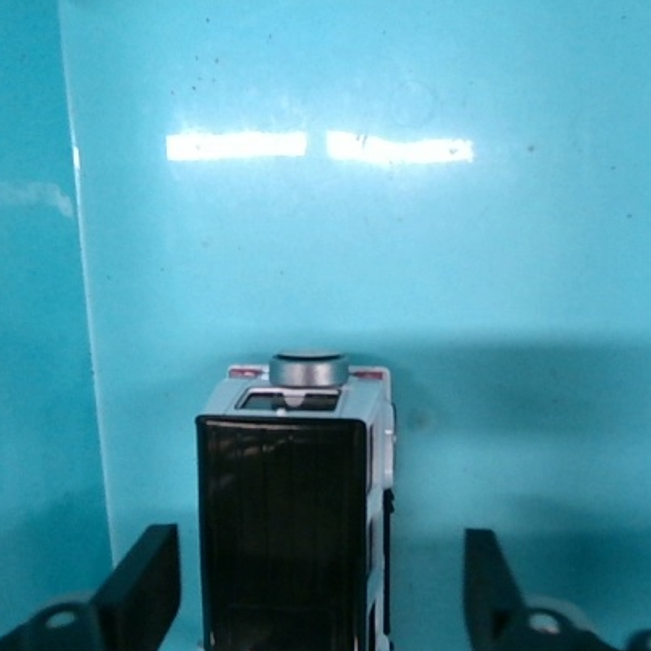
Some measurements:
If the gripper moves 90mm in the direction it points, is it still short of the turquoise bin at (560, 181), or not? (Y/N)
N

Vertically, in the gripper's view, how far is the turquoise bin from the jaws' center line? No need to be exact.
That's 101mm up, gripper frame.

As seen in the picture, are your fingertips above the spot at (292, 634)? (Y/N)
Y.

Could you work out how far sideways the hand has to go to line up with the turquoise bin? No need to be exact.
My estimate is 71mm right.

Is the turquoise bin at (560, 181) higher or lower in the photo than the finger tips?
The turquoise bin at (560, 181) is higher in the photo.

